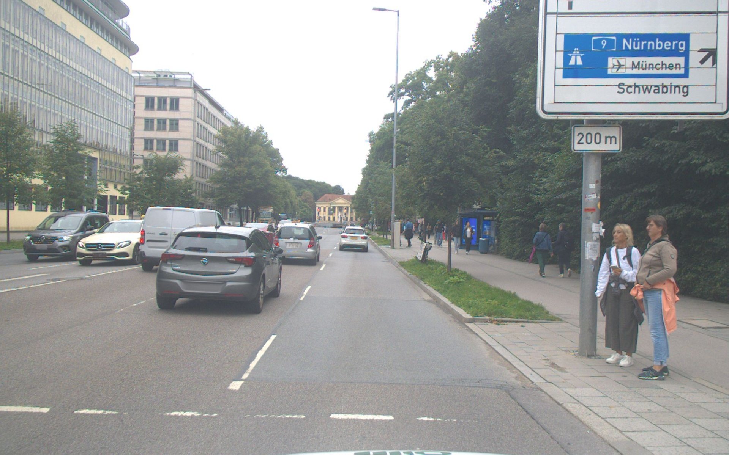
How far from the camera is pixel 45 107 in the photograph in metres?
50.1

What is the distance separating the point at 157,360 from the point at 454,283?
34.8 feet

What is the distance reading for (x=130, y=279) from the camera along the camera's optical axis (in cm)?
1511

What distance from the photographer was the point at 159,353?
7129mm

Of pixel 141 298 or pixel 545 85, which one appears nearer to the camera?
pixel 545 85

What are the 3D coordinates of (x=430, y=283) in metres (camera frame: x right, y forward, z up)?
(1.62, 16.55, -1.54)

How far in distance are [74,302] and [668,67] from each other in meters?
9.95

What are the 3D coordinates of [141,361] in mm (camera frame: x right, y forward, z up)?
(-2495, 6688, -1431)

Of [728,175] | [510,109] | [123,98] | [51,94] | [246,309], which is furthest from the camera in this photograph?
[123,98]

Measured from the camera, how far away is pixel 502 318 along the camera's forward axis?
10.5 metres

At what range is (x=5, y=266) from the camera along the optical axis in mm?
20115

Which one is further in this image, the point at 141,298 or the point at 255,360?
the point at 141,298

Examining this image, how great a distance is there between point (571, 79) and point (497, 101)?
26402 mm

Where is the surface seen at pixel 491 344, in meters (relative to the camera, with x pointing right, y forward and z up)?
(1.69, 8.51, -1.59)

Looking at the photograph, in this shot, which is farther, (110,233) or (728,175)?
(110,233)

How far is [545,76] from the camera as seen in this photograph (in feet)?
25.0

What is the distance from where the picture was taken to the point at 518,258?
27936mm

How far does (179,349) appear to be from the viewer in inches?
293

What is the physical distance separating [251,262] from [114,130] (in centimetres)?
6118

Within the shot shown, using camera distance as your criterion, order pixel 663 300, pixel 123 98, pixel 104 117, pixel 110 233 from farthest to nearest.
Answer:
1. pixel 123 98
2. pixel 104 117
3. pixel 110 233
4. pixel 663 300

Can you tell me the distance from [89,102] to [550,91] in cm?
5931

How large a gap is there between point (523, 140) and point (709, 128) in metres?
16.1

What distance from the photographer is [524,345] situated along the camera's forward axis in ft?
27.1
